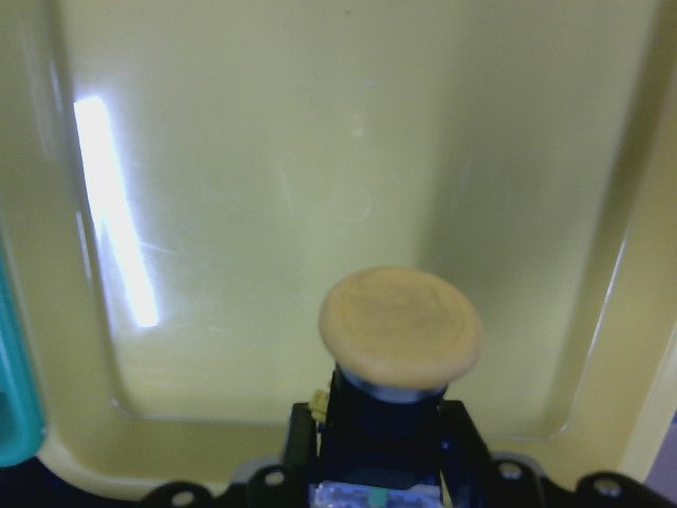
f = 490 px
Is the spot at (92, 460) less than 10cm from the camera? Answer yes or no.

no

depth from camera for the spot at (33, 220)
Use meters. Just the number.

0.179

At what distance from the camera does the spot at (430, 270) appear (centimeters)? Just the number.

20.1

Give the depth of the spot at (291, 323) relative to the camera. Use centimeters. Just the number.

21.4

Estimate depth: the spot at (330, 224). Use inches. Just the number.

7.7

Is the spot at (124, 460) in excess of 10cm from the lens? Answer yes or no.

yes

